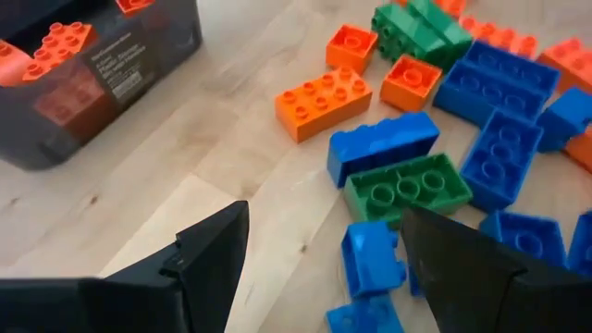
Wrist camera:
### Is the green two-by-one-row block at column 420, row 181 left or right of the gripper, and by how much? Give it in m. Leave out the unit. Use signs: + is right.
0.062

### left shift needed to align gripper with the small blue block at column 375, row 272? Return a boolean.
false

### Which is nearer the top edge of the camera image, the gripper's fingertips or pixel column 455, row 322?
the gripper's fingertips

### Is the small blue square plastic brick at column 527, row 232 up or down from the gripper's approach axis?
down

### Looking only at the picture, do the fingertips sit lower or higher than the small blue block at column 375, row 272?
higher

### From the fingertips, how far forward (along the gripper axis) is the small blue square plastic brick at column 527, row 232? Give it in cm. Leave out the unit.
4.0

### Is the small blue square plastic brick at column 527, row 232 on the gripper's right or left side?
right

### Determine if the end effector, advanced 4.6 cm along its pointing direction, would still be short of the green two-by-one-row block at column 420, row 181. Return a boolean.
true

